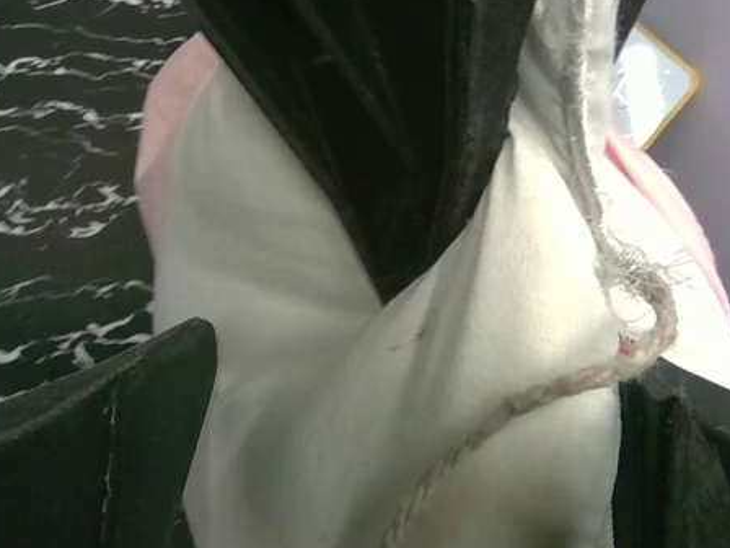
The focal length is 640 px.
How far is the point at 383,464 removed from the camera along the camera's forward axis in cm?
9.6

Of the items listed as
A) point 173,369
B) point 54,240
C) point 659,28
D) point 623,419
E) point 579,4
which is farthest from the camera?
point 659,28

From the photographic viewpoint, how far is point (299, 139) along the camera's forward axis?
10.9cm

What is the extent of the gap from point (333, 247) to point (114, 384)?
4.5cm

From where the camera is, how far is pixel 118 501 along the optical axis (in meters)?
0.101

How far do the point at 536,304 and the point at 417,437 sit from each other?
26 millimetres

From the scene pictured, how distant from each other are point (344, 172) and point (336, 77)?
0.016 metres

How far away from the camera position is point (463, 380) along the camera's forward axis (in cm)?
9.2

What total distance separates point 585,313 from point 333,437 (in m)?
0.045

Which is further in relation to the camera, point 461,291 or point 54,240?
point 54,240

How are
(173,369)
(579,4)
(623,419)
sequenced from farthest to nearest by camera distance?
(173,369), (623,419), (579,4)

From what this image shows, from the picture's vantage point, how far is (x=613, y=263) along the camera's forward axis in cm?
9.5

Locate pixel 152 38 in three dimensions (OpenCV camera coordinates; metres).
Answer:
(-0.209, -0.233, 0.645)

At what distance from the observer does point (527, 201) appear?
0.307ft

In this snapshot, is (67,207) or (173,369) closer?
(173,369)

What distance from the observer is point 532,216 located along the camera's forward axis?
0.093 meters

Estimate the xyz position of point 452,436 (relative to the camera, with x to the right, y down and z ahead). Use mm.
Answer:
(13, 23, 91)

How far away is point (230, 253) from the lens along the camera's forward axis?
0.142m

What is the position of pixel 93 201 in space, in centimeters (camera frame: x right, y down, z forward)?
(-22.2, -6.0, 54.5)

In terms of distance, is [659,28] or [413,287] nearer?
[413,287]

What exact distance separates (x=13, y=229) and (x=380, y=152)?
0.493 metres

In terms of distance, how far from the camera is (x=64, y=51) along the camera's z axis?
60.8cm

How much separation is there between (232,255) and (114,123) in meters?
0.502
